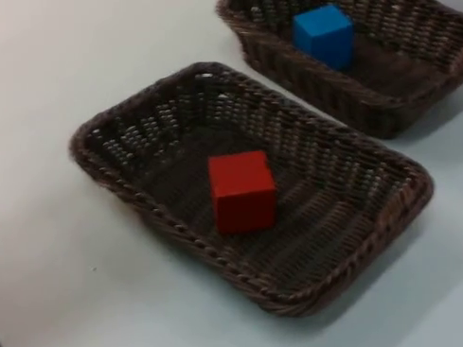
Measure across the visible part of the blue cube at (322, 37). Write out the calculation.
Physical size ≈ 6.7 cm
Edges: (293, 37), (352, 37)
Size in the image = 352 - 293 = 59 px
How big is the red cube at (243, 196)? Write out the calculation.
Physical size ≈ 6.8 cm
Edges: (237, 154), (249, 231)
Size in the image = sqrt((249 - 237)^2 + (231 - 154)^2) = 78 px
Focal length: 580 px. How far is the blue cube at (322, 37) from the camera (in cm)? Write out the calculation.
Distance = focal length * physical size / size in the image = 580 * 6.7 / 59 = 65.9 cm
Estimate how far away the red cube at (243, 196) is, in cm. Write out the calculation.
Distance = focal length * physical size / size in the image = 580 * 6.8 / 78 = 50.6 cm
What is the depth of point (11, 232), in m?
0.539
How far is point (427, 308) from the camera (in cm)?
46.8
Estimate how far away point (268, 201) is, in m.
0.488
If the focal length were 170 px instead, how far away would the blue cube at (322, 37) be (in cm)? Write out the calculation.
Distance = focal length * physical size / size in the image = 170 * 6.7 / 59 = 19.3 cm
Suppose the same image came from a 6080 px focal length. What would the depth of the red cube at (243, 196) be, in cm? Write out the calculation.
Distance = focal length * physical size / size in the image = 6080 * 6.8 / 78 = 530.1 cm
